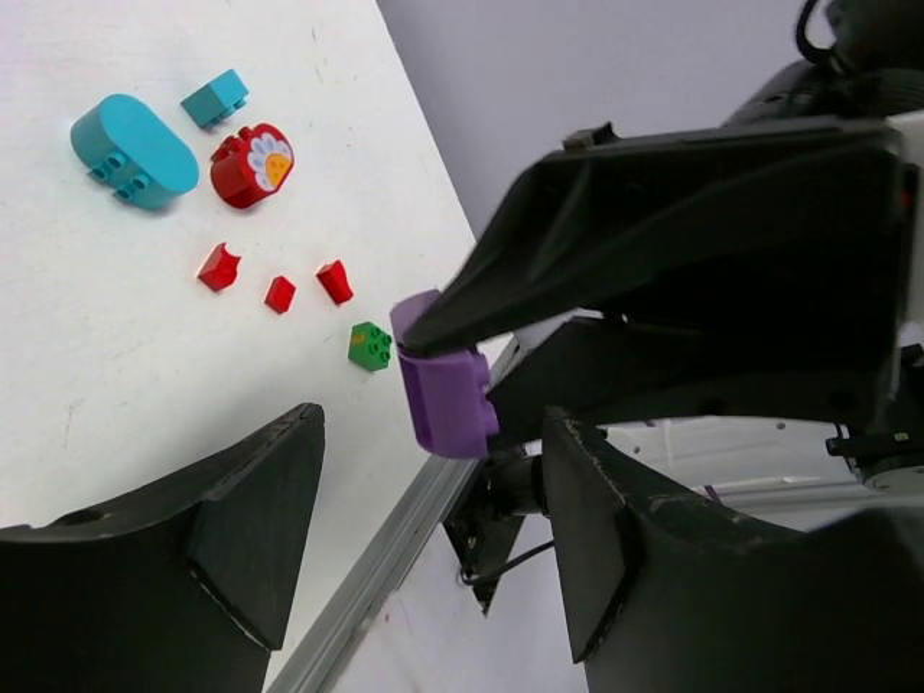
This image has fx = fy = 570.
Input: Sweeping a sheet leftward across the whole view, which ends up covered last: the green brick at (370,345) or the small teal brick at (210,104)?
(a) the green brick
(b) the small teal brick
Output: b
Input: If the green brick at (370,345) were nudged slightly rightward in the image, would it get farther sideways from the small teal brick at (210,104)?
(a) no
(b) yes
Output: b
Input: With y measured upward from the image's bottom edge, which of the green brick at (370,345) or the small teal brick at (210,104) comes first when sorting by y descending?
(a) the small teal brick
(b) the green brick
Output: a
